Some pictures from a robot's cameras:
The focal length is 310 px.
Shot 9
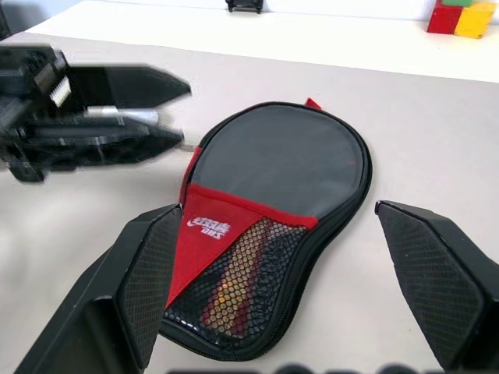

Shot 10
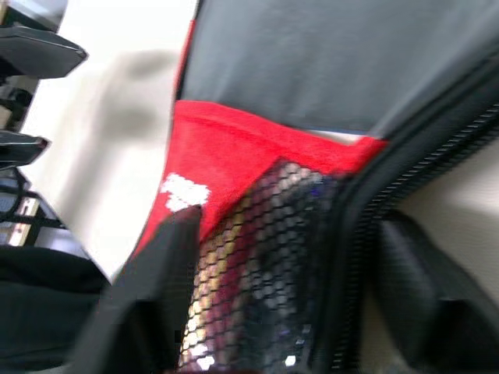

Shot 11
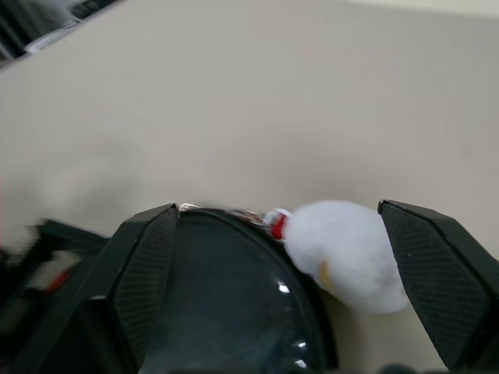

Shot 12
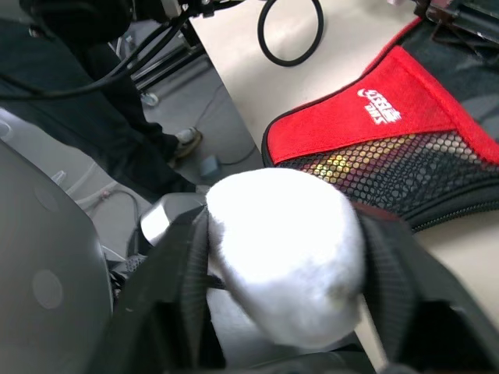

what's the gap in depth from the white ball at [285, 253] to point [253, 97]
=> about 8 inches
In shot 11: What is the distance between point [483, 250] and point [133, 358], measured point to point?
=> about 3 inches
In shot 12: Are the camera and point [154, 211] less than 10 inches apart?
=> no
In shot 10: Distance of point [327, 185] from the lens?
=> about 3 inches
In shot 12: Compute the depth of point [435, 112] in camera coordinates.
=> about 6 inches
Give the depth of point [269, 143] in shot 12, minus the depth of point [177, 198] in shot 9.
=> -4 inches
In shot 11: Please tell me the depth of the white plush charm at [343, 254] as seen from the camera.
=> about 5 inches
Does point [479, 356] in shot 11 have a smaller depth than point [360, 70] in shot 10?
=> yes
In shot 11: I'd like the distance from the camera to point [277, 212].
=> about 7 inches
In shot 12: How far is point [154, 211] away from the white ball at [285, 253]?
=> about 15 inches
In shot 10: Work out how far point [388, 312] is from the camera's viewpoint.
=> about 3 inches
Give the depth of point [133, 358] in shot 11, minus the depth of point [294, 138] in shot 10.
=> -1 inch
